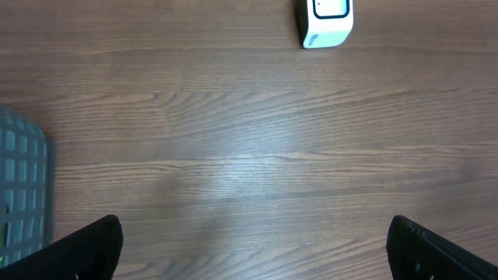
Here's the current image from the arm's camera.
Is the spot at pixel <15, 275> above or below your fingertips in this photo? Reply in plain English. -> The spot at pixel <15, 275> appears below the fingertips in the photo.
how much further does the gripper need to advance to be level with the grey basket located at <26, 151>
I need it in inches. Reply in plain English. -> The approach-axis offset between the TCP and the grey basket located at <26, 151> is 8.5 inches.
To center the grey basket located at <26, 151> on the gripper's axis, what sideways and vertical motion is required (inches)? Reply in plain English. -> To center the grey basket located at <26, 151> on the tool axis, the gripper moves 11.5 inches left and 3.3 inches down.
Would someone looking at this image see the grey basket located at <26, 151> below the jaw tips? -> No.
